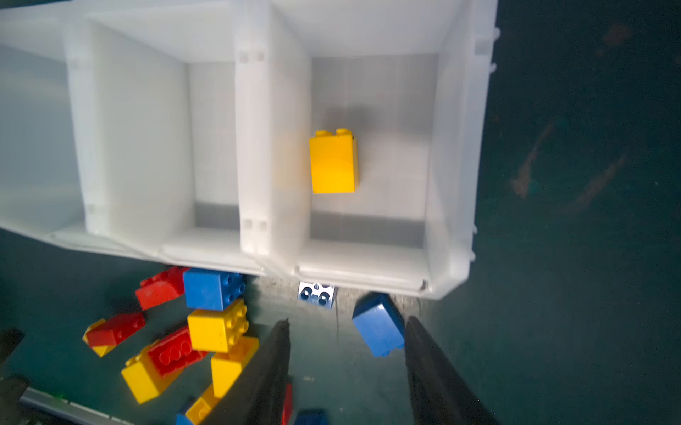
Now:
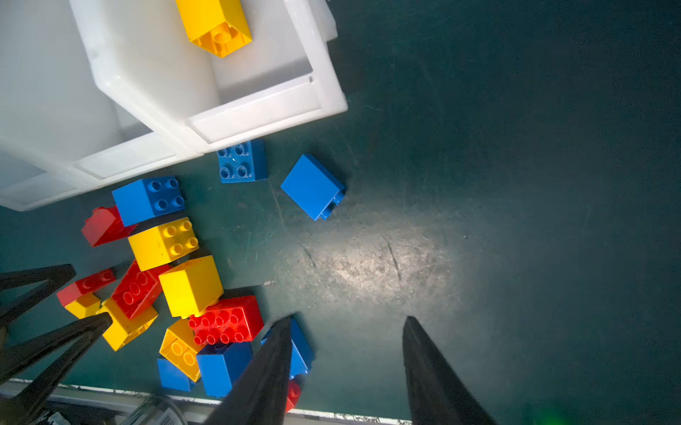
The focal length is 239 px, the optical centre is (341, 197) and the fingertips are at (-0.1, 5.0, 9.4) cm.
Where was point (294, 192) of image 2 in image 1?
[363, 329]
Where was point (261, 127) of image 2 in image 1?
[358, 285]
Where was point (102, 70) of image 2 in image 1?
[253, 242]
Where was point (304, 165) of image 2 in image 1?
[379, 313]
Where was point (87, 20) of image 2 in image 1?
[248, 195]
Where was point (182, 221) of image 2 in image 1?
[240, 306]
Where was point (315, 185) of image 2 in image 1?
[384, 330]
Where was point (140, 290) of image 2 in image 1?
[180, 357]
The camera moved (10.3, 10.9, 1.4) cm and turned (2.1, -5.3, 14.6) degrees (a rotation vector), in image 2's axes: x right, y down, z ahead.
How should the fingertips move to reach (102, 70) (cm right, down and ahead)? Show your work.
In image 1: (253, 242)
Lens distortion: small
Corrected for the turn = (253, 242) rotated by (-2.1, 5.3, -14.6) degrees = (291, 267)
Disparity in y = 267 − 70 = 197 px
Pixels from centre = 267 − 197 = 70 px
Depth = (focal length × move down − pixels from centre × move ahead) / disparity = (239 × 10.9 − 70 × 1.4) / 197 = (2605.1 − 98) / 197 = 2507.1 / 197 = 12.7 cm
Right of the camera ≈ -12.8 cm
Down from the camera ≈ -6.3 cm
Offset = (right, down, depth) − fingertips = (-12.8, -6.3, 12.7) − (-0.1, 5.0, 9.4) = (-12.7, -11.3, 3.3) cm
Between the fingers? no
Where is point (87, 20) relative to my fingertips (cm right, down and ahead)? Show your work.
In image 1: (248, 195)
Lens distortion: small
Corrected for the turn = (248, 195) rotated by (-2.1, 5.3, -14.6) degrees = (276, 224)
Disparity in y = 224 − 20 = 204 px
Pixels from centre = 224 − 197 = 27 px
Depth = (focal length × move down − pixels from centre × move ahead) / disparity = (239 × 10.9 − 27 × 1.4) / 204 = (2605.1 − 37.8) / 204 = 2567.3 / 204 = 12.6 cm
Right of the camera ≈ -13.5 cm
Down from the camera ≈ -8.7 cm
Offset = (right, down, depth) − fingertips = (-13.5, -8.7, 12.6) − (-0.1, 5.0, 9.4) = (-13.4, -13.7, 3.2) cm
Between the fingers? no
